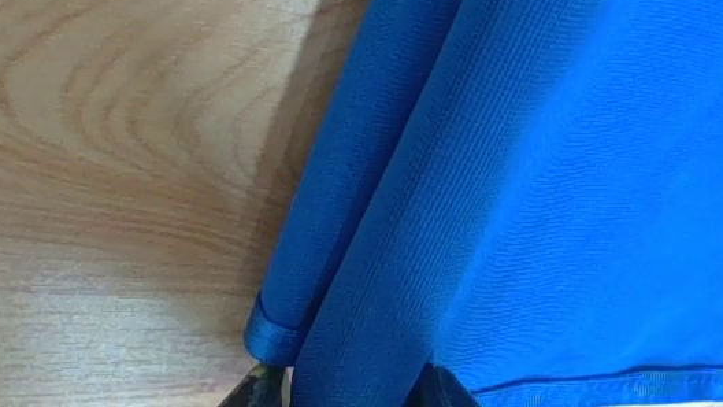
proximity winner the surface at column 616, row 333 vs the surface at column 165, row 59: surface at column 165, row 59
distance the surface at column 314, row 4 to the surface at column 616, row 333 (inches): 4
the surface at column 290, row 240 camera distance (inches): 5
